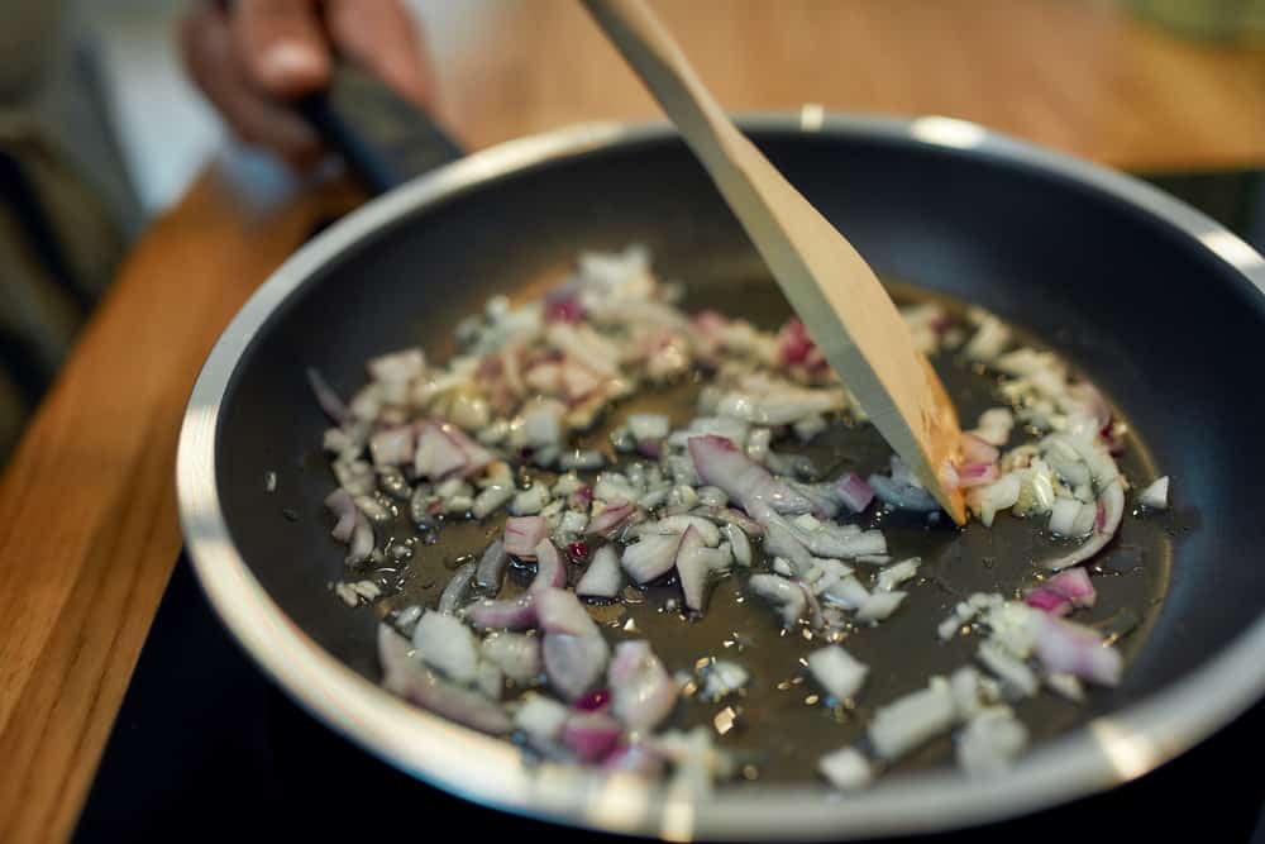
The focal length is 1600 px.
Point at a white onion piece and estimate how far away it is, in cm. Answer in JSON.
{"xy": [435, 688], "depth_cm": 35.9}
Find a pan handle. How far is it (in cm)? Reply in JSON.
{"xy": [376, 128], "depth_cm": 49.4}
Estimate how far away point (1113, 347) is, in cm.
45.3
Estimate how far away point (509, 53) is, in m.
0.655
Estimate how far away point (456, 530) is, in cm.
41.0
